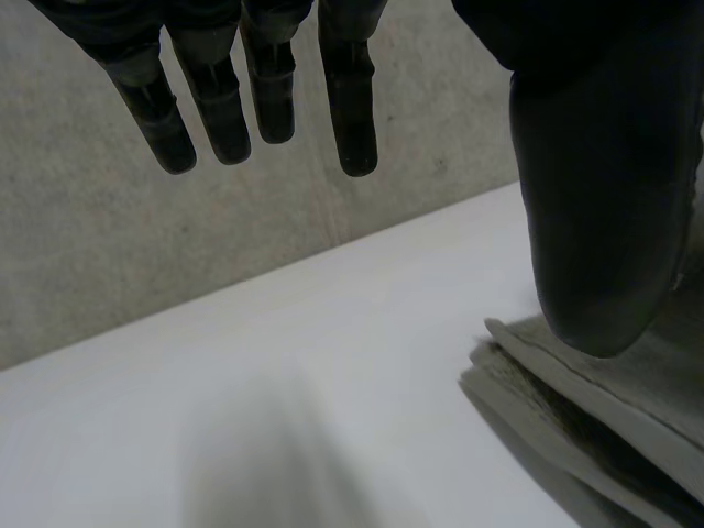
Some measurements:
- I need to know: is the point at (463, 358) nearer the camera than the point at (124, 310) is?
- Yes
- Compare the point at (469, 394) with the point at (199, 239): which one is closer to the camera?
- The point at (469, 394)
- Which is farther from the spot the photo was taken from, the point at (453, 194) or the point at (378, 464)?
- The point at (453, 194)
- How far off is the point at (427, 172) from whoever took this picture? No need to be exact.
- 72 centimetres
